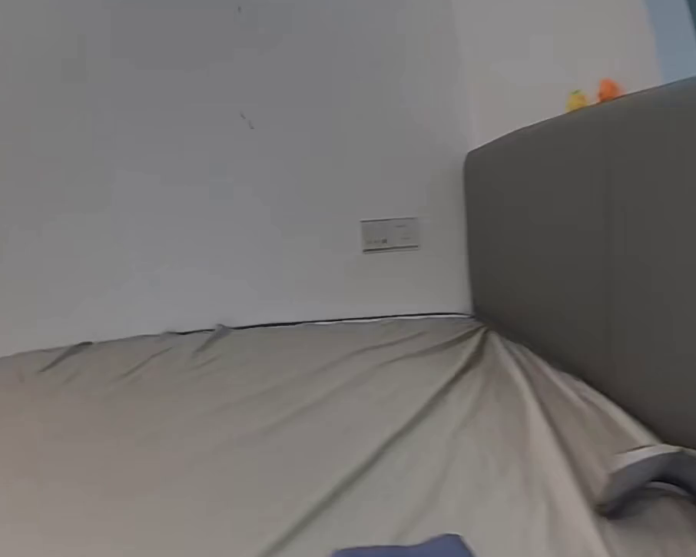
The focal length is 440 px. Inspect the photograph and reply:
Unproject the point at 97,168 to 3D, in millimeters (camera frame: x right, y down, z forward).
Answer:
(-784, -404, 1261)

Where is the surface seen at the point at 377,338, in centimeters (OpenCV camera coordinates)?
(7.6, 15.1, 111.4)

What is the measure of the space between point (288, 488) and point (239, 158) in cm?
106.9

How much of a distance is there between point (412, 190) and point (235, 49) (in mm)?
699

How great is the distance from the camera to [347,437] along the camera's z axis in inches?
23.78

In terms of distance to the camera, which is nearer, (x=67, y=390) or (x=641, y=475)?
(x=641, y=475)

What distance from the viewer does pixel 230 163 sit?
1306 mm

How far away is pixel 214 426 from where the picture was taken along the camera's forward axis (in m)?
0.663

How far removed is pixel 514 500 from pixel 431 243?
1.021m

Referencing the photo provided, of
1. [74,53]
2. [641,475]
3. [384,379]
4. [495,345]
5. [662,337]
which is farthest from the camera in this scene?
[74,53]

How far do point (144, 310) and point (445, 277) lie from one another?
98.2 cm

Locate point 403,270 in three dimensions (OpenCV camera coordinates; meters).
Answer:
(0.175, -0.028, 1.390)

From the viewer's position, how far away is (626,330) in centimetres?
59.9

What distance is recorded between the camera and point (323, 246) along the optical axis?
136.2 cm

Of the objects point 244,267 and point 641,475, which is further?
point 244,267

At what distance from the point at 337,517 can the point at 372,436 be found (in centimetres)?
18.8

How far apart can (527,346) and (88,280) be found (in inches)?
52.51

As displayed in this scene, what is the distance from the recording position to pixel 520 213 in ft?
3.153

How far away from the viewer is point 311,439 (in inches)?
23.76

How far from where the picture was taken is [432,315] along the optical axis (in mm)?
1417

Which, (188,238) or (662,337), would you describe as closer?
(662,337)

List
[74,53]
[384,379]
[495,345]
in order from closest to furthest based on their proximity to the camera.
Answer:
1. [384,379]
2. [495,345]
3. [74,53]

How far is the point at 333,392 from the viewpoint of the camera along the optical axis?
0.774 metres
